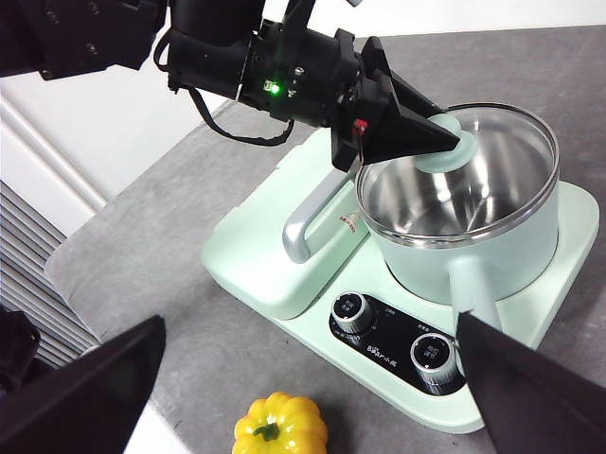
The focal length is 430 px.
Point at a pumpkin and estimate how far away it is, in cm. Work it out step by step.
Pixel: (279, 427)
Opposite edges: (237, 423), (325, 423)
Size in pixels = 325 - 237 = 88 px
Actual size ≈ 7.7 cm
Depth = focal length · actual size / size in pixels = 430 · 7.7 / 88 = 37.6 cm
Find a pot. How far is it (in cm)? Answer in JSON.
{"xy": [491, 254], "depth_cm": 31.3}
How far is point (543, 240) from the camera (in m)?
0.333
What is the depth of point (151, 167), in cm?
92.4
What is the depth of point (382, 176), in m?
0.390
